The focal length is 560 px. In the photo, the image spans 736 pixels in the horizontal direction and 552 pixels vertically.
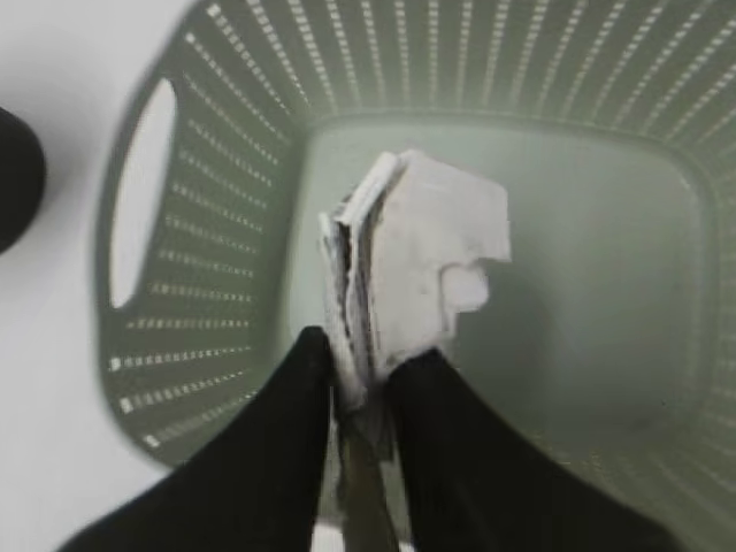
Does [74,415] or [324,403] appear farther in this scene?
[74,415]

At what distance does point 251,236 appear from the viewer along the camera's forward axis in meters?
0.23

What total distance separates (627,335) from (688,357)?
2.2 centimetres

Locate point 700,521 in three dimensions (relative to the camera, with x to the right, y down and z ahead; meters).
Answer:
(0.104, 0.084, 0.179)

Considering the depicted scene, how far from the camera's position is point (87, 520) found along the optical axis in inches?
8.57

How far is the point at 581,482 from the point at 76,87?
0.25 m

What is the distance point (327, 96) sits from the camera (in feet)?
0.77

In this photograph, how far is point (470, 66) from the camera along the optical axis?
8.50 inches

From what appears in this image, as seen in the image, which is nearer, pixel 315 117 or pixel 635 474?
pixel 635 474

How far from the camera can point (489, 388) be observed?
0.22 meters

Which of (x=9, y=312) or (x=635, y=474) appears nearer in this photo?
(x=635, y=474)

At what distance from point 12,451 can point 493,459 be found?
0.22m

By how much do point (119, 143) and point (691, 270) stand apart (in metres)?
0.23

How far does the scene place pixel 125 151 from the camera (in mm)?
238

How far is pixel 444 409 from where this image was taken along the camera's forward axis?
8.5 cm

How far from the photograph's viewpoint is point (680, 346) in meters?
0.21

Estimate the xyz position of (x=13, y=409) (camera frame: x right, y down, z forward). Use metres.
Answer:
(-0.141, 0.061, 0.225)
